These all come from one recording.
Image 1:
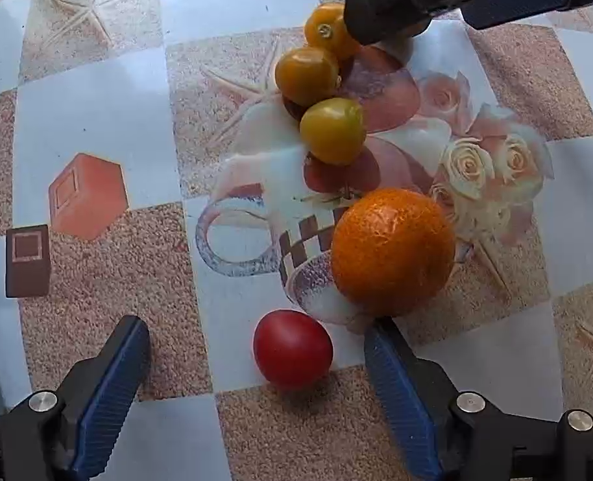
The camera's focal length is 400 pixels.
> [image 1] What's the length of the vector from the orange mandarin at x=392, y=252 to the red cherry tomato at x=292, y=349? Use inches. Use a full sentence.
A string stretched from the orange mandarin at x=392, y=252 to the red cherry tomato at x=292, y=349 would measure 1.5 in.
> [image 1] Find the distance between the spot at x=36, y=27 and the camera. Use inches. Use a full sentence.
The spot at x=36, y=27 sits 5.2 in from the camera.
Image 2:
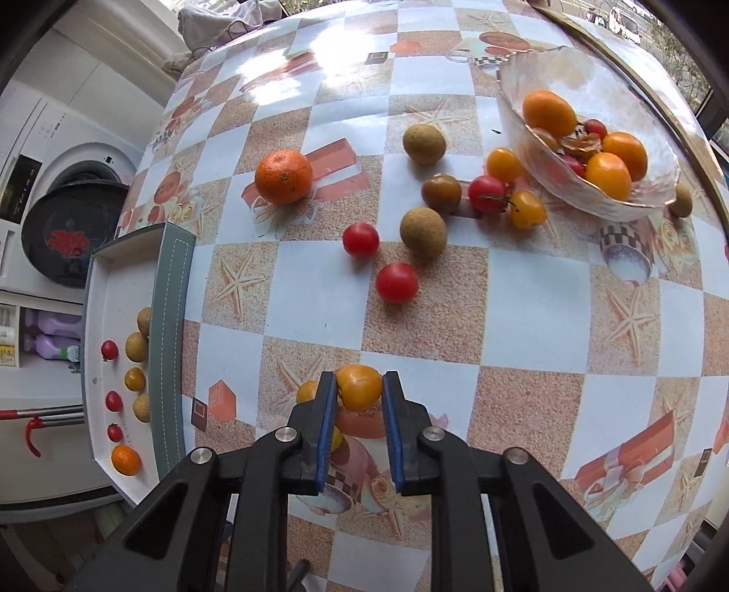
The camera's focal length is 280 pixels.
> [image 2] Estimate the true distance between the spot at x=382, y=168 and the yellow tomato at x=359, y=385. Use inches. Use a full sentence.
Measured point to point, the spot at x=382, y=168 and the yellow tomato at x=359, y=385 are 5.3 in apart.
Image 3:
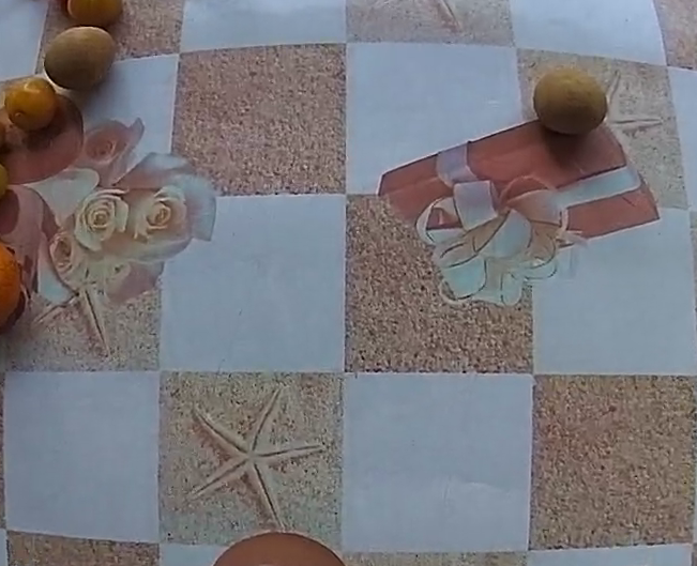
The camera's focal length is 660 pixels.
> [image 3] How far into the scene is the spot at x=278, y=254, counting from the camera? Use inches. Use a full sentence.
The camera sees the spot at x=278, y=254 at a depth of 9.2 in.
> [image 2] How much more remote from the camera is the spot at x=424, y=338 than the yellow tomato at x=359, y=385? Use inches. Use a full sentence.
Depth-wise, the spot at x=424, y=338 exceeds the yellow tomato at x=359, y=385 by 1.2 in.
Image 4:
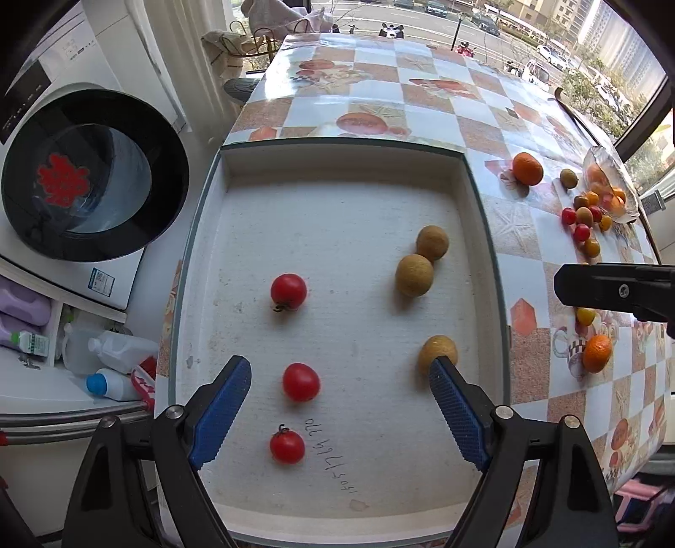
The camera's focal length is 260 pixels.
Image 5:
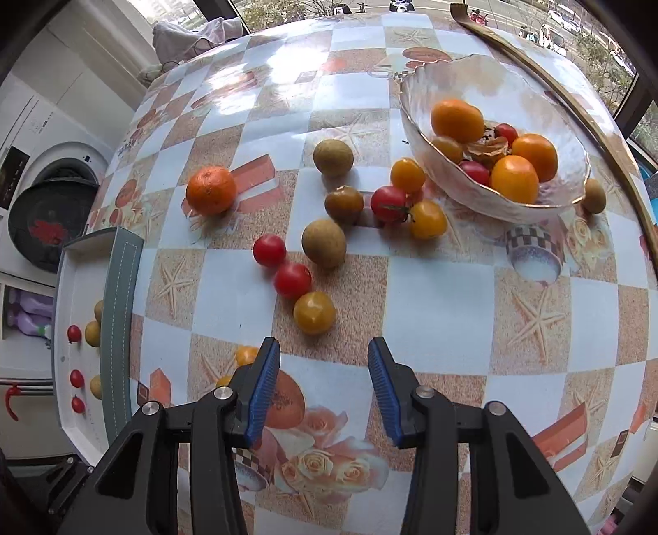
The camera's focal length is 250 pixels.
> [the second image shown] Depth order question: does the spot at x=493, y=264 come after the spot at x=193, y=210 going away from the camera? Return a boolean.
false
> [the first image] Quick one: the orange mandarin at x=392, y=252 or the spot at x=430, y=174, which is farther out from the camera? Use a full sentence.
Of the two, the spot at x=430, y=174 and the orange mandarin at x=392, y=252, the farther is the spot at x=430, y=174.
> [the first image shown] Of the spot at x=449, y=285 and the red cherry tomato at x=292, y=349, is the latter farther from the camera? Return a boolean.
false
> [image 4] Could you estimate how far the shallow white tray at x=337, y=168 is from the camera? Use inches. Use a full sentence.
Relative to the camera, the shallow white tray at x=337, y=168 sits at a depth of 8.3 in.
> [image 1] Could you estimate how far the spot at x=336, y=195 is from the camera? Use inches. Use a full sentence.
The depth at the spot at x=336, y=195 is 5.3 in.
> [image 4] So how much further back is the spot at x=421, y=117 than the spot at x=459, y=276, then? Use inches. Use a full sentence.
The spot at x=421, y=117 is more remote from the camera than the spot at x=459, y=276 by 2.2 in.
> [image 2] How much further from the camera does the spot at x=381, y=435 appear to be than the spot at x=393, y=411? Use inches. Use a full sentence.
Relative to the spot at x=393, y=411, the spot at x=381, y=435 is further back by 2.3 in.
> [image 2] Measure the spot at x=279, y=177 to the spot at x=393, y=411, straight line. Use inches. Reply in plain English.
Straight-line distance, the spot at x=279, y=177 to the spot at x=393, y=411: 5.7 in.
